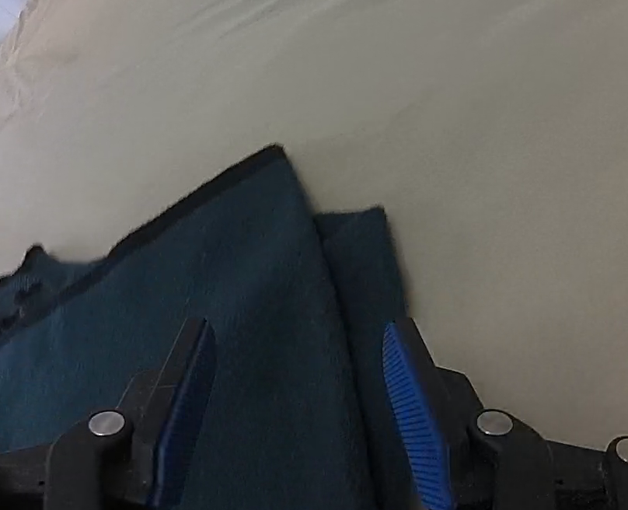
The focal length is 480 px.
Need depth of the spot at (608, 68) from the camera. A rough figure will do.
Approximately 16 centimetres
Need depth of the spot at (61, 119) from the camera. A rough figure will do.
Approximately 42 centimetres
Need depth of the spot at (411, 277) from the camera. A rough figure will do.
Approximately 17 centimetres
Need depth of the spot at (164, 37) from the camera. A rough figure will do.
Approximately 39 centimetres
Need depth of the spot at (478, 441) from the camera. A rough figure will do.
Approximately 8 centimetres
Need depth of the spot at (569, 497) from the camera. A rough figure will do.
Approximately 7 centimetres
